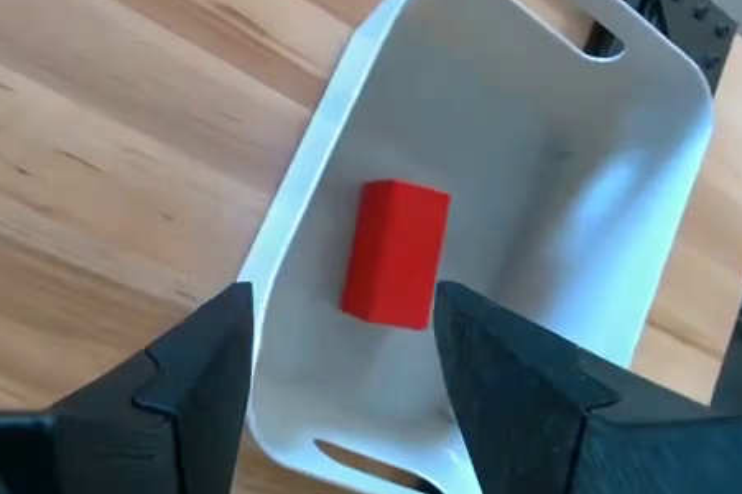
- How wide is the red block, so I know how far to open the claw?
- ~0.038 metres.
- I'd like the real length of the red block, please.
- ~0.060 metres.
